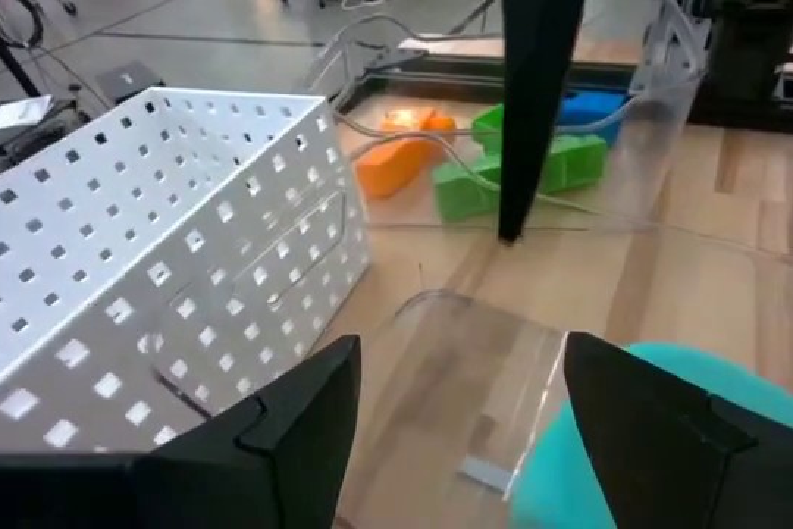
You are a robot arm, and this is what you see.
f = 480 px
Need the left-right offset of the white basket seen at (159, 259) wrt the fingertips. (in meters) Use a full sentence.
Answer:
The lateral offset of the white basket seen at (159, 259) from the gripper fingertips is 0.113 m left.
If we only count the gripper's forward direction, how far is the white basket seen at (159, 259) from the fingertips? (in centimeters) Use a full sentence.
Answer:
Along the tool axis, the white basket seen at (159, 259) sits beyond the tool tip by 7.8 cm.
